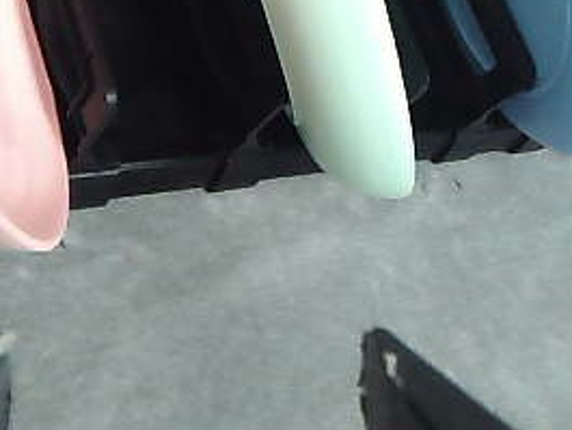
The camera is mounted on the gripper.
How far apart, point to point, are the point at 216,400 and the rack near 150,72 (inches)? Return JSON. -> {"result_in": 5.4}
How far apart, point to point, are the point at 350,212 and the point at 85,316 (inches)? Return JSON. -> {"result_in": 5.6}
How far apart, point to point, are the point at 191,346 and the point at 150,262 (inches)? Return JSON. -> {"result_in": 1.4}
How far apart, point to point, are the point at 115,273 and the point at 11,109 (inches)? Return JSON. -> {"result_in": 3.2}
